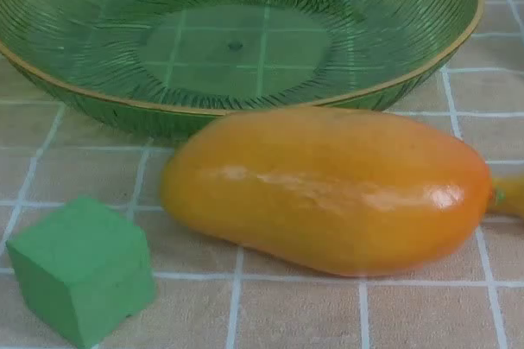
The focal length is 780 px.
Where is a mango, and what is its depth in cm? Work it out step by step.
Position in the image: (326, 186)
Opposite edges: (164, 167), (486, 210)
Apparent size = √((486 - 164)² + (210 - 167)²) = 325 px
Actual size ≈ 11.8 cm
Depth = focal length · actual size / apparent size = 780 · 11.8 / 325 = 28.3 cm
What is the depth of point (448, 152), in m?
0.276
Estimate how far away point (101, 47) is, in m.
0.431
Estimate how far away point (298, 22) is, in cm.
45.2
